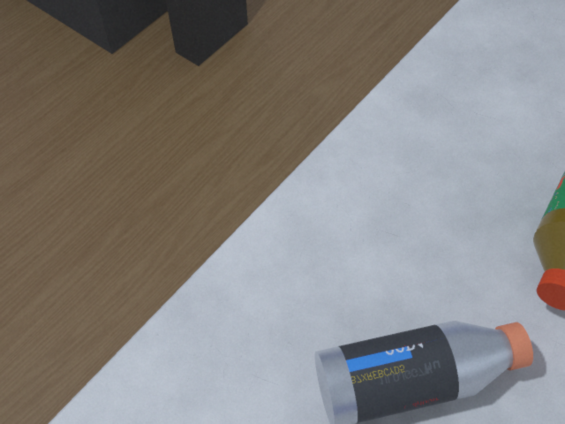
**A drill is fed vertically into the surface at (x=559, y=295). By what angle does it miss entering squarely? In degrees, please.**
~90°

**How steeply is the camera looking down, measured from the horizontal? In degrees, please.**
~57°

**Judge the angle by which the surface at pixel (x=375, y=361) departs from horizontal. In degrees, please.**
~5°

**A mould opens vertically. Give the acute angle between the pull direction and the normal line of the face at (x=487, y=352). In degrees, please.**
~30°

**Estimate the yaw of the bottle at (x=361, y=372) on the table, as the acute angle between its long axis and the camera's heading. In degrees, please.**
~78°

